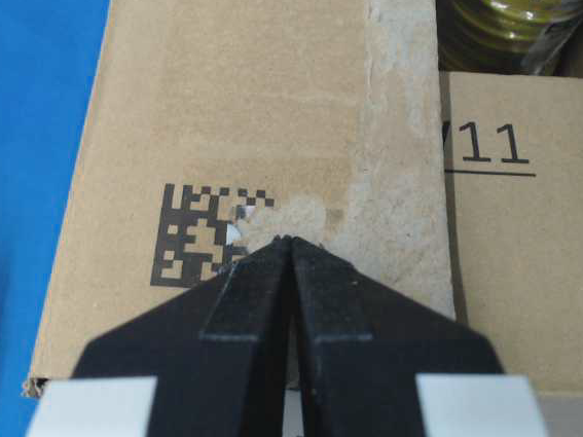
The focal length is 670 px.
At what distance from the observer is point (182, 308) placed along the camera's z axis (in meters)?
0.112

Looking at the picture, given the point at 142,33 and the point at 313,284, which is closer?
the point at 313,284

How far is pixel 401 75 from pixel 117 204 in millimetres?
91

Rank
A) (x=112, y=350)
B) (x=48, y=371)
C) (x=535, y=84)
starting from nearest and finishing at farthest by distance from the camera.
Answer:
(x=112, y=350), (x=48, y=371), (x=535, y=84)

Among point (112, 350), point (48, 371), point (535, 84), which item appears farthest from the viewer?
point (535, 84)

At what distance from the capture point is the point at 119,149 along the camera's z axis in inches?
7.24

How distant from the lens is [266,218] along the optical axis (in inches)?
6.95

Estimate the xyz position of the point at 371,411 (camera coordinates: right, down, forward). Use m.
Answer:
(0.010, 0.023, 0.081)

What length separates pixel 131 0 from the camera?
0.207m

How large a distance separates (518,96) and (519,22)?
10.5cm

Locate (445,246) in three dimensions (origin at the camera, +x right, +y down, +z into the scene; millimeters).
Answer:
(40, 7, 175)

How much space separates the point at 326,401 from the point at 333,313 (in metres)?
0.026

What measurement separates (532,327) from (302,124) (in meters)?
0.083

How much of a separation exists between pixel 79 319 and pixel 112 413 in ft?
0.291

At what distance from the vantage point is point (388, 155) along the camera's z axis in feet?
0.615

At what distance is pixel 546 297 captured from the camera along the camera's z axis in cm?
18.0

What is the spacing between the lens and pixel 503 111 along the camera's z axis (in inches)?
8.24

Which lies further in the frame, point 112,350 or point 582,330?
point 582,330

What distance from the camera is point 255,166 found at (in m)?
0.184

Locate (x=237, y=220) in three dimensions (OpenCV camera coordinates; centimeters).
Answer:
(-1.4, 0.1, 17.6)

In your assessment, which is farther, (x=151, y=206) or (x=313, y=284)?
(x=151, y=206)

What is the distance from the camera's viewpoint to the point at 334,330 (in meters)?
0.101

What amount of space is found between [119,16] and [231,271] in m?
0.108
